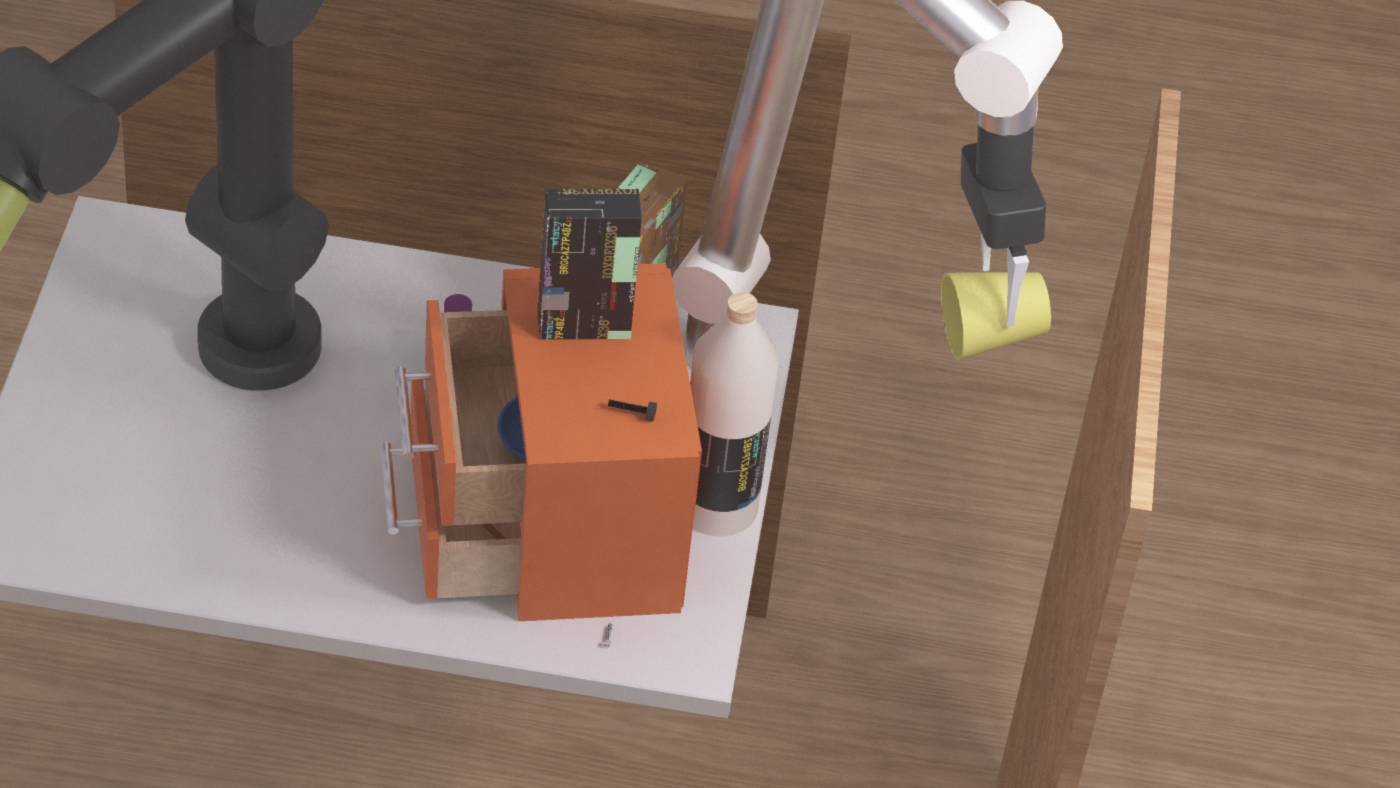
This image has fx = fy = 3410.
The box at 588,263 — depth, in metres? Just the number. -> 3.38
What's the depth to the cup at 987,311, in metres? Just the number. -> 3.46
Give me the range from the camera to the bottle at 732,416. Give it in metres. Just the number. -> 3.48
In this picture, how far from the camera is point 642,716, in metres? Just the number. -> 4.48
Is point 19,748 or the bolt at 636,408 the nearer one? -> bolt at 636,408
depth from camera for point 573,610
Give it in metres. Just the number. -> 3.52
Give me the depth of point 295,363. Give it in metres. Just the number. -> 3.70
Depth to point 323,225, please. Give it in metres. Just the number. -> 3.61
